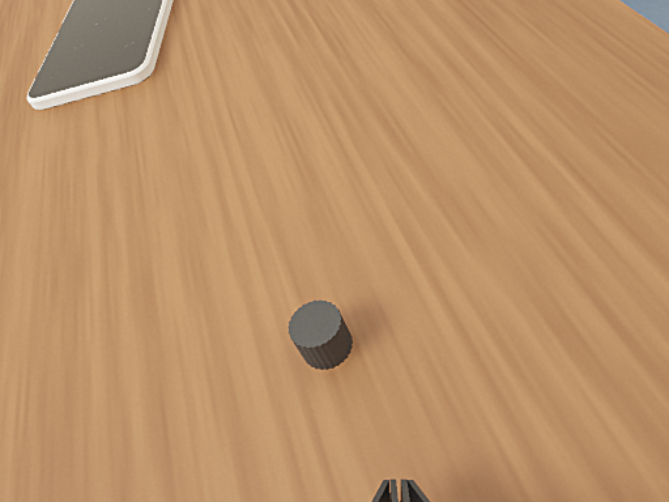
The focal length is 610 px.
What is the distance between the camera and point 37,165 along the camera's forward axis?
1.045ft

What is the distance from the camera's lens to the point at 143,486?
18.7 cm

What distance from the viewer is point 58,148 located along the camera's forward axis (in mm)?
323

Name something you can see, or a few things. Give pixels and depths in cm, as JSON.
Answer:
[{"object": "cap", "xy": [320, 335], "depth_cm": 18.6}, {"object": "phone", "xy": [110, 30], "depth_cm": 37.7}]

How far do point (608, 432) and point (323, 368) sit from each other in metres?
0.083

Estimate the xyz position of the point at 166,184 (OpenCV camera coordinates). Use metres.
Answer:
(-0.075, -0.030, 0.278)

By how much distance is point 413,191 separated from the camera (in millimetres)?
233

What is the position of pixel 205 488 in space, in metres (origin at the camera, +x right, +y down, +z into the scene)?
(-0.038, 0.069, 0.181)

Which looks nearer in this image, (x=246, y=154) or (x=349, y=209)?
(x=349, y=209)

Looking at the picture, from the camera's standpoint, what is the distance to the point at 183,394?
20.4 centimetres

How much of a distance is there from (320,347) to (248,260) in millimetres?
62

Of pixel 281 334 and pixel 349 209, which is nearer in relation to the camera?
pixel 281 334

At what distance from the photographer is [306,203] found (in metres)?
0.245

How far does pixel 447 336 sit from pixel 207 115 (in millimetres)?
177

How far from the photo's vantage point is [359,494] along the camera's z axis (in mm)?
167

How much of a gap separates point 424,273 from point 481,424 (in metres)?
0.056

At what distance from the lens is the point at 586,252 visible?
0.638ft
